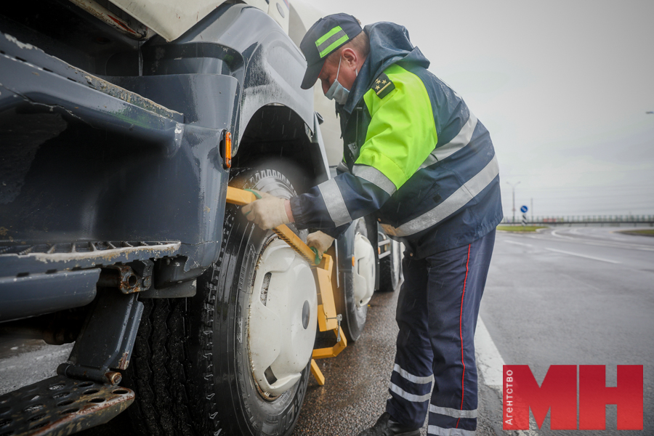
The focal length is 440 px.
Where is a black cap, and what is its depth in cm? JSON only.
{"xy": [325, 42], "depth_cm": 142.8}
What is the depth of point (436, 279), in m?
1.486
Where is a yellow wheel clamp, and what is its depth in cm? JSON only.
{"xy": [320, 282], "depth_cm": 178.0}
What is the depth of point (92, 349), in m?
0.879
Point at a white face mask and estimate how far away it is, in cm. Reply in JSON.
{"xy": [338, 89], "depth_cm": 153.1}
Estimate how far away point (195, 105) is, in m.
0.983
